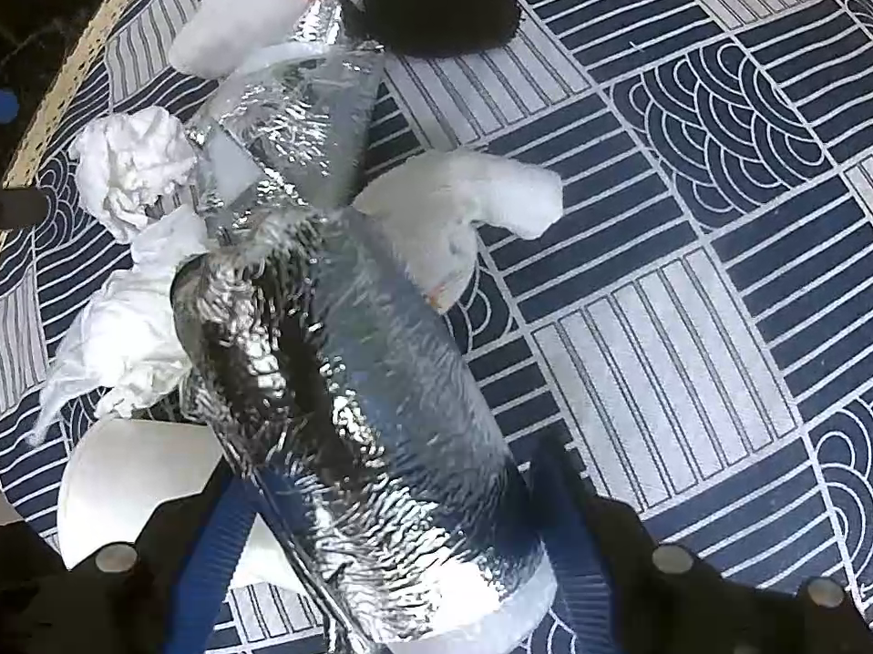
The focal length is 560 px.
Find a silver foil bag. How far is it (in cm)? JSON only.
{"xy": [333, 386], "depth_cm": 9.0}
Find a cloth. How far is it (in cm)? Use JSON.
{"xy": [257, 0], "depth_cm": 20.2}
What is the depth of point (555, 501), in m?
0.10
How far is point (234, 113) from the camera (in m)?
0.18
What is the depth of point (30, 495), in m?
0.25
